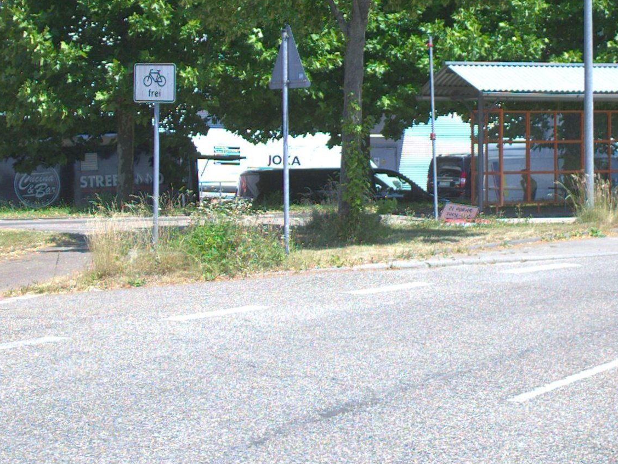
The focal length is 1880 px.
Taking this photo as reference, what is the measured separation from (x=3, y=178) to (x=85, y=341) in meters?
23.7

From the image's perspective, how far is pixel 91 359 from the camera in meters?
13.8

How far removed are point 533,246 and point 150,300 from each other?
8.57 m

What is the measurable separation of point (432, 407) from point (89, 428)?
2.28 meters

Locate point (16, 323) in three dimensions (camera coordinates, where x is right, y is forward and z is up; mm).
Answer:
(-2597, 16700, -807)

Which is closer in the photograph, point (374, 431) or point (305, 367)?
point (374, 431)

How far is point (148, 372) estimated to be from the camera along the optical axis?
1316 cm

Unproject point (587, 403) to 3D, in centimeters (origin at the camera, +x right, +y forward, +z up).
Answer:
(176, 1190, -108)

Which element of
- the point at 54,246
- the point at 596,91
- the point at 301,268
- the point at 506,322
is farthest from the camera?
the point at 596,91

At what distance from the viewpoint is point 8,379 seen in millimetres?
12641

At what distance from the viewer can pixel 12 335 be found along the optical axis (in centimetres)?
1562

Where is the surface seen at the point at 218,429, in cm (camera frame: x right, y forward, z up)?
(-51, 1058, -110)

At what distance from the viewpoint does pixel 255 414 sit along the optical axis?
1115cm

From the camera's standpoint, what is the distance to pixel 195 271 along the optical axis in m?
20.9

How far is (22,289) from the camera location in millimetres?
21069

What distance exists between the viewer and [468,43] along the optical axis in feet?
113

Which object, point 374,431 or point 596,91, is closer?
point 374,431

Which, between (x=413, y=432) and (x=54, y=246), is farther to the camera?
(x=54, y=246)

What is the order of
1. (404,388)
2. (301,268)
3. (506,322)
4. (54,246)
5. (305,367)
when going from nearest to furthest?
(404,388) → (305,367) → (506,322) → (301,268) → (54,246)

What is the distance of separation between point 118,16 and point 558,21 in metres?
8.92

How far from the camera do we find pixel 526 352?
14.5 meters

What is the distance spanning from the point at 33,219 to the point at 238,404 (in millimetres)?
21983

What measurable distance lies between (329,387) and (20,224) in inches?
778
